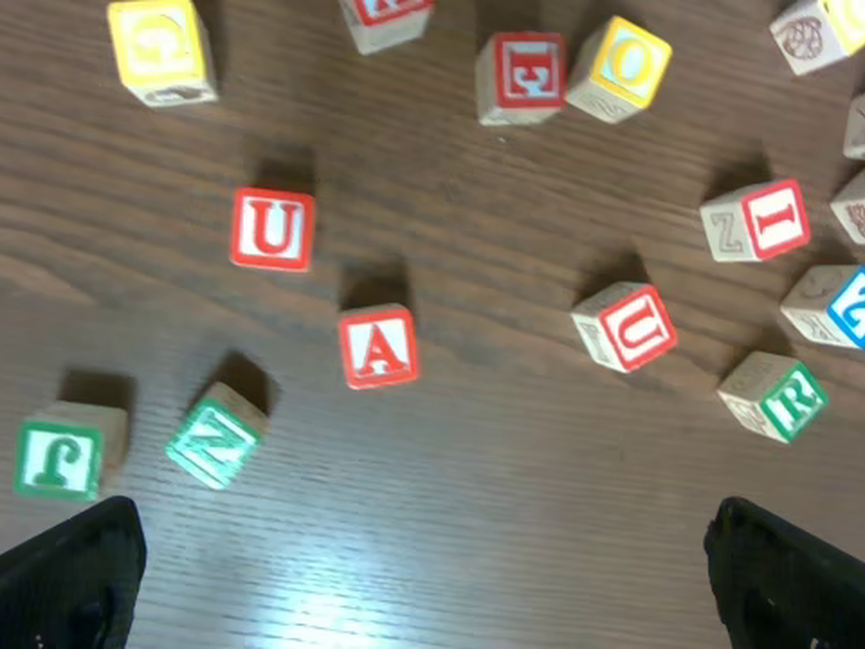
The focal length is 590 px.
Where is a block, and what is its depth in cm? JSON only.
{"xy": [622, 62], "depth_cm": 24.5}
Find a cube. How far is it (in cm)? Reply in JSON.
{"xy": [773, 397], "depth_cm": 27.2}
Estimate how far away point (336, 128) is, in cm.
25.9
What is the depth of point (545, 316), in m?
0.283
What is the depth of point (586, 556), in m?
0.300
